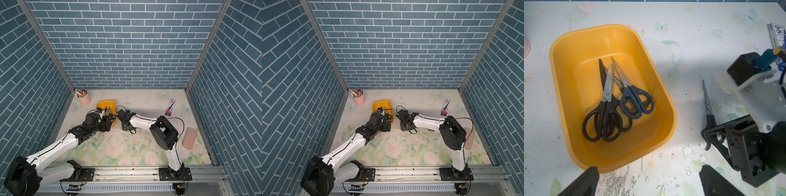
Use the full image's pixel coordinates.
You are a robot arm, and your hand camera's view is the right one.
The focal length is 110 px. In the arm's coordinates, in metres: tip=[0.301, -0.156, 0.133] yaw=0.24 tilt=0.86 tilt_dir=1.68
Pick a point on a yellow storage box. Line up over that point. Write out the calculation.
Yellow storage box: at (563, 71)
Going straight down, the gripper lands at: (642, 159)
Offset right in the picture: about -0.145 m
Offset up in the picture: about 0.138 m
Picture right, in the arm's axes = (cos(yaw), sin(yaw)) = (cos(0.24), sin(0.24)) = (0.971, 0.238)
Picture up, in the arm's axes = (-sin(yaw), cos(yaw)) = (-0.238, 0.971)
Move = offset right * picture right + offset up * picture up = -0.145 * (0.971, 0.238) + 0.138 * (-0.238, 0.971) = (-0.174, 0.099) m
Target = tip + move = (0.301, -0.156) + (-0.174, 0.099) = (0.127, -0.057) m
Distance to move = sqrt((-0.174)^2 + 0.099^2) = 0.200 m
Lined up to begin with (within 0.02 m)? 0.200 >= 0.02, so no
